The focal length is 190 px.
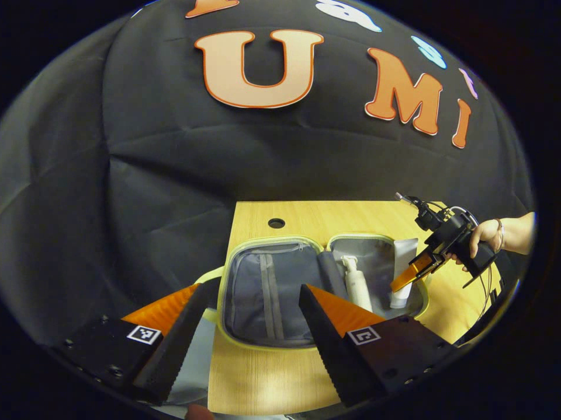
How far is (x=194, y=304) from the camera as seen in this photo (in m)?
0.106

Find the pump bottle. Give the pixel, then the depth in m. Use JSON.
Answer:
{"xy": [356, 283], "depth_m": 0.385}

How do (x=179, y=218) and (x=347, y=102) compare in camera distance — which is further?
(x=179, y=218)

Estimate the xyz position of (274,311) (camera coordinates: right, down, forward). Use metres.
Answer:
(-0.004, 0.227, 0.318)

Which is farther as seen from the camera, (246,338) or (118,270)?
(118,270)

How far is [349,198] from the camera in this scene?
76.2 centimetres

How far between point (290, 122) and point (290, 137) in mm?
56

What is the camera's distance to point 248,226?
620 mm

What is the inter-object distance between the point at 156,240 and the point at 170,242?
0.196ft

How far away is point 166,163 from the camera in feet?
1.630

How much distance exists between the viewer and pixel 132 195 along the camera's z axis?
47.3 cm

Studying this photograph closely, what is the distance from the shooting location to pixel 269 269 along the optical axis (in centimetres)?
41.5

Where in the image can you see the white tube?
(402,268)

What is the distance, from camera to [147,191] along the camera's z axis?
510mm

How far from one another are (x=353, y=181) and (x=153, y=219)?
0.766m

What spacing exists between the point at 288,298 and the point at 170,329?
1.058 ft

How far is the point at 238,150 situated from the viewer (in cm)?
54.2

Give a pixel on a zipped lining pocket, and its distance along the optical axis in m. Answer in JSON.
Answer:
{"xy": [265, 291], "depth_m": 0.361}

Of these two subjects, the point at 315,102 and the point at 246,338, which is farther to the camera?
the point at 315,102

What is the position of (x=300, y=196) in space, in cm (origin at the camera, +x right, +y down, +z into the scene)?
(8.1, -5.9, 73.6)

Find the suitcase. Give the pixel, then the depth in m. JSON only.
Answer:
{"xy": [231, 280], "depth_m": 0.362}
